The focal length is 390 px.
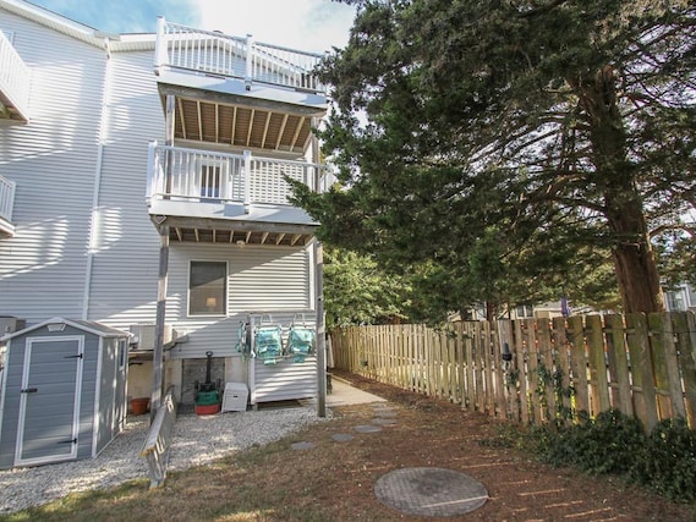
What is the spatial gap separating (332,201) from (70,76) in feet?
27.8

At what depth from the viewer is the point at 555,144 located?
20.2 ft

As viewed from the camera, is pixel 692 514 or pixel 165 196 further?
pixel 165 196

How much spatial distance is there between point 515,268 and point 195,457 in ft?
17.5

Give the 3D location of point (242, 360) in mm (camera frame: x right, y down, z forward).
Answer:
(-2486, 2331, 9133)

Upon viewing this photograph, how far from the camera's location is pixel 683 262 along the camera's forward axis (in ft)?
23.8

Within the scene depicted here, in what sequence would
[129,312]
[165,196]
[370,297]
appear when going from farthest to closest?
[370,297], [129,312], [165,196]

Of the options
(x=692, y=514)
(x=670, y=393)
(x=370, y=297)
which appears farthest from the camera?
(x=370, y=297)

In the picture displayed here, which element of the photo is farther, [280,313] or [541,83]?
[280,313]

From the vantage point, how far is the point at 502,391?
6.99 m

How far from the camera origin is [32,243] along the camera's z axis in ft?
27.4

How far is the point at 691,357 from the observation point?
4.19 meters

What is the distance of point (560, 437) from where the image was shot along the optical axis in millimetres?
5209

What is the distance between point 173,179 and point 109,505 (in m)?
5.66

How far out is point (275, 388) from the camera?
8830 millimetres

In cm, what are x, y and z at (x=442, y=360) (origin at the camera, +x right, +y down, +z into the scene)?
(212, 225, 898)

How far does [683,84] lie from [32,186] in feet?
38.0

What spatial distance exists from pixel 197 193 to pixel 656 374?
26.2 ft

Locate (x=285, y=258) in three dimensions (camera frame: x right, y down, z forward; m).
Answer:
(-1.60, -0.06, 9.89)

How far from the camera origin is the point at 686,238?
671 centimetres

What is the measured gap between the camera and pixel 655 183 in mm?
4876

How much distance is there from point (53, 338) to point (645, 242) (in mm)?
8371

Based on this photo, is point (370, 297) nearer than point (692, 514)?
No
